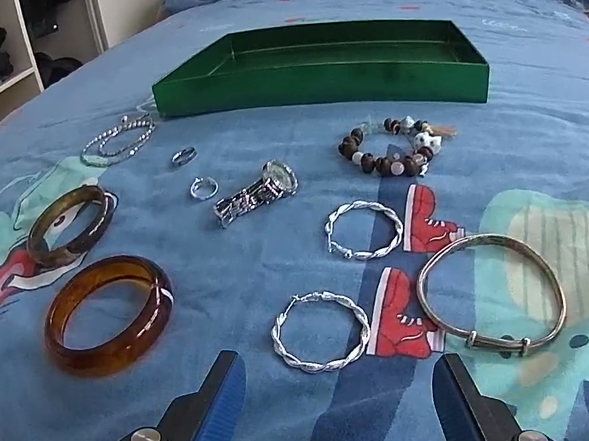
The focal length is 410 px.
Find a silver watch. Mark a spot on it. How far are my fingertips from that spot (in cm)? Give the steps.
Where the fingertips would meet: at (342, 365), depth ≈ 12.9 cm
Silver watch: at (276, 182), depth ≈ 23.1 cm
Ahead = object depth − fingertip depth = 23.1 − 12.9 = 10.2 cm
Right of the fingertips ≈ -3.7 cm
Down from the fingertips ≈ -7.7 cm
Straight-line distance = √(ahead² + right² + down²) = √(10.2² + (-3.7)² + (-7.7)²) = 13.3 cm
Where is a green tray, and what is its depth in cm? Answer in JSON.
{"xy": [305, 48], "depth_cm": 47.8}
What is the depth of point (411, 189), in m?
0.226
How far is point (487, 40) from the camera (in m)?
0.499
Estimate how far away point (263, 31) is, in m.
0.476
